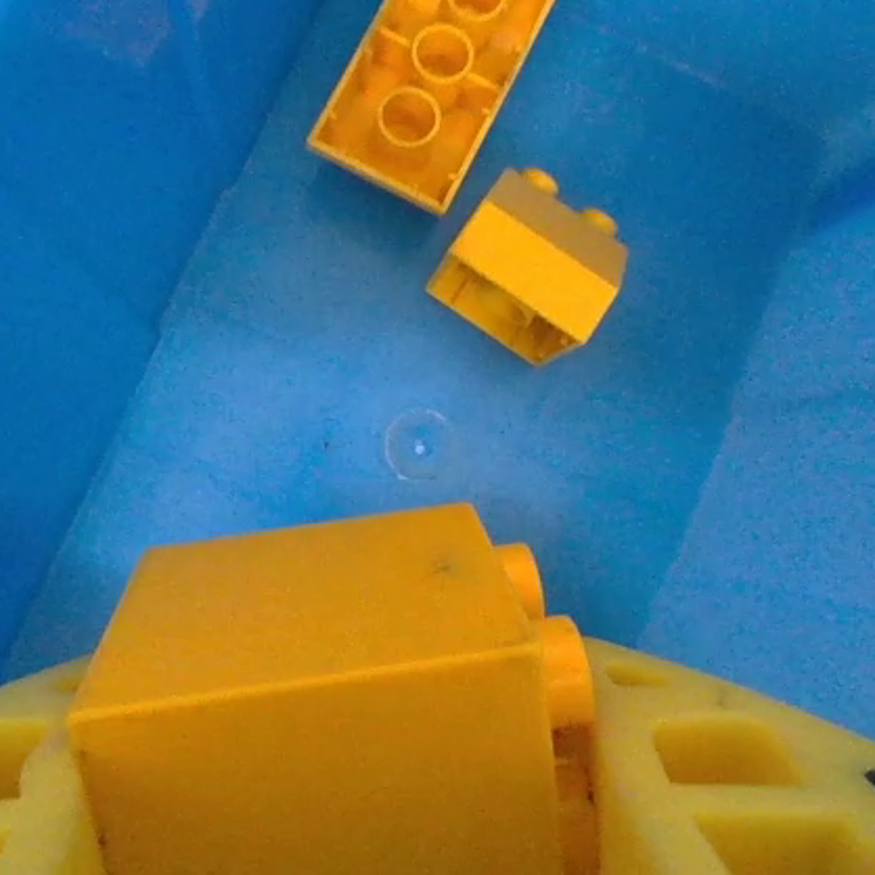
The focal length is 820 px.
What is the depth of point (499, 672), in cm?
6.4
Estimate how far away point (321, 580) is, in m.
0.080
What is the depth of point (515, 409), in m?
0.187
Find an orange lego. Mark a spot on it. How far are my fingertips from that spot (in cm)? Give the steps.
Where the fingertips would meet: at (357, 683), depth ≈ 9.3 cm
Orange lego: at (417, 99), depth ≈ 16.7 cm
Ahead = object depth - fingertip depth = 16.7 - 9.3 = 7.4 cm
Right of the fingertips ≈ 1.3 cm
Down from the fingertips ≈ -9.1 cm
Distance = √(ahead² + right² + down²) = √(7.4² + 1.3² + (-9.1)²) = 11.8 cm
